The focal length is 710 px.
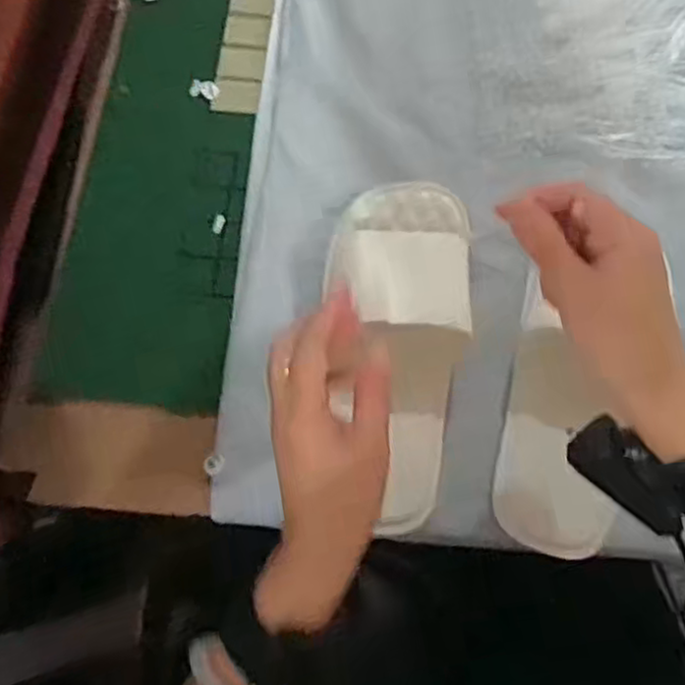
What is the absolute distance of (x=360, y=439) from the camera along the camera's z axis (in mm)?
366

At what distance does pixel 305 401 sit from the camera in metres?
0.370

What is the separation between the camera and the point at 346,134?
0.535m

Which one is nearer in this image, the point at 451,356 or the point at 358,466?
the point at 358,466

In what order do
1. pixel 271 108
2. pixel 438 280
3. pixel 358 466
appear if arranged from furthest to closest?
pixel 271 108 > pixel 438 280 > pixel 358 466

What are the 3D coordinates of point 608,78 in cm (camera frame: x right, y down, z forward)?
(20.5, -20.4, 51.5)

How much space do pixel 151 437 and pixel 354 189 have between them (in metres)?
0.230

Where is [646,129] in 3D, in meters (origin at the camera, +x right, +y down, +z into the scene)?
(0.227, -0.161, 0.503)

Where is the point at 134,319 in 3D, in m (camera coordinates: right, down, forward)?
(-0.148, -0.020, 0.521)

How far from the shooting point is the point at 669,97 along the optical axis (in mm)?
504

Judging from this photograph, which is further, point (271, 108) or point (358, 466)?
point (271, 108)

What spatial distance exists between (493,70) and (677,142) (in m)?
0.151

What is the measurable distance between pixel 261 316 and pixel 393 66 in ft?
0.760

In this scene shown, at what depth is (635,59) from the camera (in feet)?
1.678

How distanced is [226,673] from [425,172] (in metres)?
0.353

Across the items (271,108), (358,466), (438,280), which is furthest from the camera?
(271,108)

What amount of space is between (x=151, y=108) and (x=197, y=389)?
219 millimetres

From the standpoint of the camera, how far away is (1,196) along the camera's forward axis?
45.6cm

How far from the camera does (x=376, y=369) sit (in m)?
0.383

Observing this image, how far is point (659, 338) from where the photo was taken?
0.329m

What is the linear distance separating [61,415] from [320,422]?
0.752ft

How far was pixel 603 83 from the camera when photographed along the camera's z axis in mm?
516
